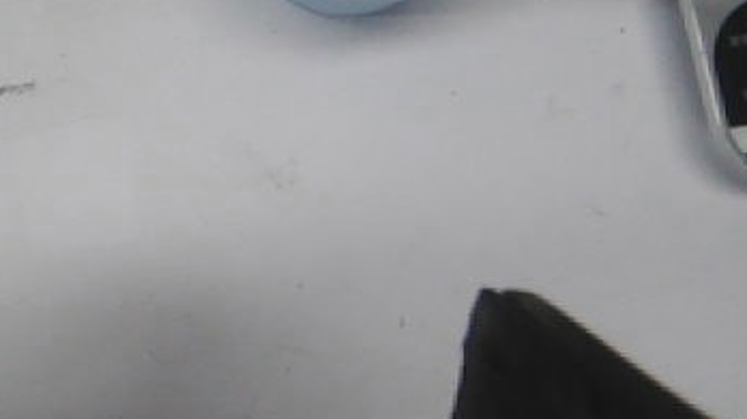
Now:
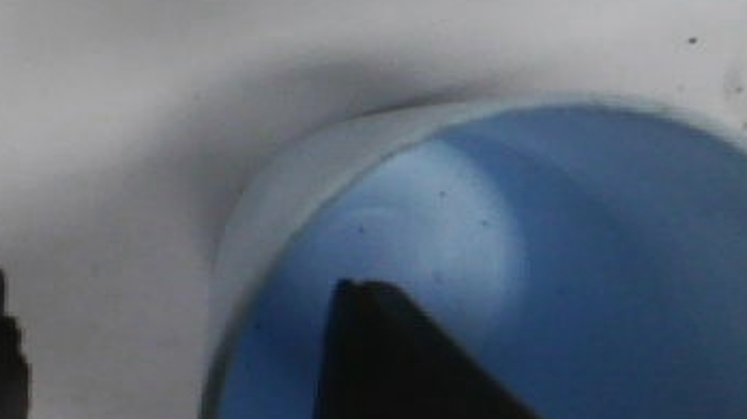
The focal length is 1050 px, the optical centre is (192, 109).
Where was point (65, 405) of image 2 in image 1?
[148, 7]
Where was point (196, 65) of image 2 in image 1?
out of view
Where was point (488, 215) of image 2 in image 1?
out of view
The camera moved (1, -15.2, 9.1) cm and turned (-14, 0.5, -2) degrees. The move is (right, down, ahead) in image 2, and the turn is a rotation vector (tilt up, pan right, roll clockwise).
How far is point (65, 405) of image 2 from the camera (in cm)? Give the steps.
In image 1: (148, 7)
Lens distortion: small
With the camera's turn undone = (148, 7) rotated by (14, -0.5, 2) degrees = (144, -266)
Shift in y = -266 - 405 = -671 px
Pixels from centre = -266 - 109 = -375 px
Depth = (focal length · move down - pixels from centre · move ahead) / shift = (1050 · (-15.2) - (-375) · 9.1) / (-671) = (-15960 - (-3412.5)) / (-671) = -12547.5 / (-671) = 18.7 cm
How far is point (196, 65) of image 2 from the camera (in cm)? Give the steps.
In image 1: out of view, so can't triangulate
Estimated depth ≈ 18.6 cm
